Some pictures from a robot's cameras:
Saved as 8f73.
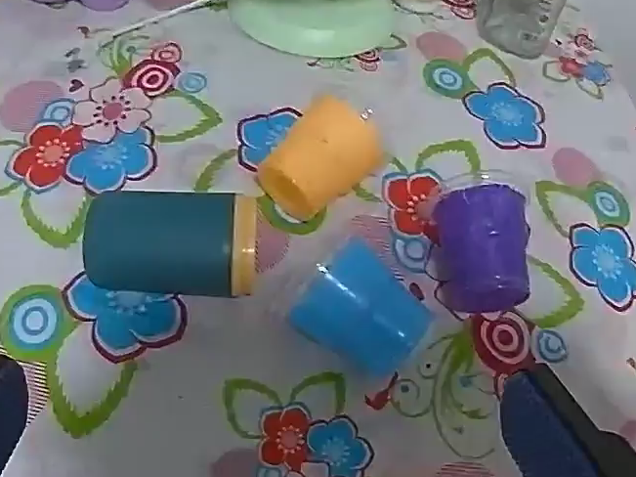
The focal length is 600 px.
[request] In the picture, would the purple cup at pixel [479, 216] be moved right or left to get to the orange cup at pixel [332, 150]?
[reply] Left.
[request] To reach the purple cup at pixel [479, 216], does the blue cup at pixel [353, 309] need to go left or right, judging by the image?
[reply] Right.
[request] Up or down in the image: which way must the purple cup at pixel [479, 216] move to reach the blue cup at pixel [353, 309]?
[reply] Down.
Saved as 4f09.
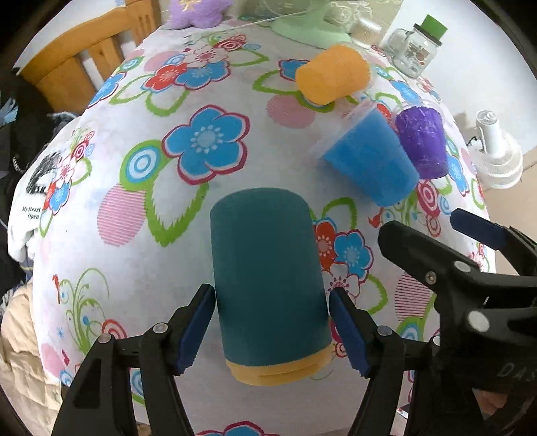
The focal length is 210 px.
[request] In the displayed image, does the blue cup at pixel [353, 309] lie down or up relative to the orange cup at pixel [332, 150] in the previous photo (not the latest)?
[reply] Down.
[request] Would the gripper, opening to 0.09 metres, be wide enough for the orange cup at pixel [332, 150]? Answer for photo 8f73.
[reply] Yes.
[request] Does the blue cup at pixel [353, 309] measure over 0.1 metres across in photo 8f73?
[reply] No.
